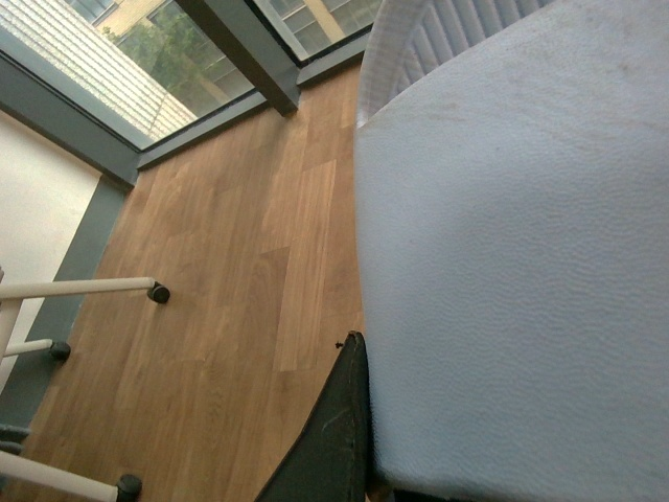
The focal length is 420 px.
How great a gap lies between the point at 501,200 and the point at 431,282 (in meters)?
0.017

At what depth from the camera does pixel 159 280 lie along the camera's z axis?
3.985 ft

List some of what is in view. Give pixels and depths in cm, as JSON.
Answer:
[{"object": "pale blue slide", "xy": [502, 263], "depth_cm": 6.2}]

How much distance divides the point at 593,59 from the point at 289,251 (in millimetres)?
892

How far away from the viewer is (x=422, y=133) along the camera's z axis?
0.073 metres

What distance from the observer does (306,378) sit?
29.60 inches

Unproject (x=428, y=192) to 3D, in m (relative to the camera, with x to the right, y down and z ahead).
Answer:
(0.015, -0.010, 0.069)

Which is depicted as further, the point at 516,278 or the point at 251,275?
the point at 251,275

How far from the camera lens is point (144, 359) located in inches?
42.10

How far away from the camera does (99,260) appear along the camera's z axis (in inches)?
54.65

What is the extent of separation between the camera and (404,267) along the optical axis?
0.072m

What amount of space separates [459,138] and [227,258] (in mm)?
1040

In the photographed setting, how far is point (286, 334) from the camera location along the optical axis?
830 millimetres

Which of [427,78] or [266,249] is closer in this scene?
[427,78]

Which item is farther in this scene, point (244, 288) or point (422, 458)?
point (244, 288)

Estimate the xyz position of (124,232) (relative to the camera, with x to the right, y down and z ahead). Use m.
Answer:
(-0.751, -0.085, 1.488)

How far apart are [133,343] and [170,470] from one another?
0.420 m

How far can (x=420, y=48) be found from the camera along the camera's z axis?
0.096 meters
